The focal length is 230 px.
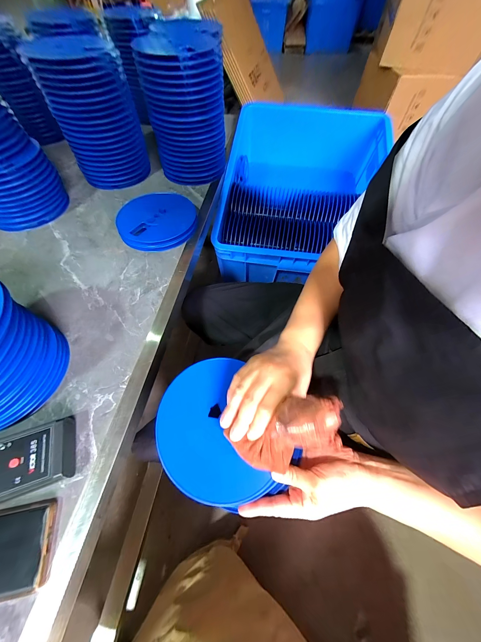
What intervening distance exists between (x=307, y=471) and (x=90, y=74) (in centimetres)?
75.3

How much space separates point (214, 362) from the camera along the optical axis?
0.350 meters

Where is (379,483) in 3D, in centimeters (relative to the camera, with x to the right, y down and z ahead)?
(15.9, 18.6, 26.8)

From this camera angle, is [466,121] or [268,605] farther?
[268,605]

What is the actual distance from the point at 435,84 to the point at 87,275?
1848 mm

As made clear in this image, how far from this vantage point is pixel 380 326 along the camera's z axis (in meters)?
0.243

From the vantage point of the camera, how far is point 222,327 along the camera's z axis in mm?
540

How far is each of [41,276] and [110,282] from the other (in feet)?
0.457

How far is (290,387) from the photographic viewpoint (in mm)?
287

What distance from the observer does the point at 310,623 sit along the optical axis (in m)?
0.521

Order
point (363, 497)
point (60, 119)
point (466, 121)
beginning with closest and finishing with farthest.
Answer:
point (466, 121) < point (363, 497) < point (60, 119)

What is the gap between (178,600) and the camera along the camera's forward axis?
411 mm

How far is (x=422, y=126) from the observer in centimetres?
19.9

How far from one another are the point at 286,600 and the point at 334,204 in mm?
992

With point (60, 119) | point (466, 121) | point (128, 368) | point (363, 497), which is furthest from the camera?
point (60, 119)

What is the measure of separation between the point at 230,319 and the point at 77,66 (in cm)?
54.5

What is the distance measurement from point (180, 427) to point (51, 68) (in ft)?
2.156

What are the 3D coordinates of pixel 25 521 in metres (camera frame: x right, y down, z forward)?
(-0.243, 0.226, 0.264)

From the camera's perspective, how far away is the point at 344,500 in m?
0.271

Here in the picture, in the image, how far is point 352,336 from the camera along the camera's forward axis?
0.932 feet

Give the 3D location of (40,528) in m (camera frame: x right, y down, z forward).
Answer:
(-0.224, 0.232, 0.262)

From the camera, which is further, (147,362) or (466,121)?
(147,362)

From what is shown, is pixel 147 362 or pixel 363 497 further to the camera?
pixel 147 362
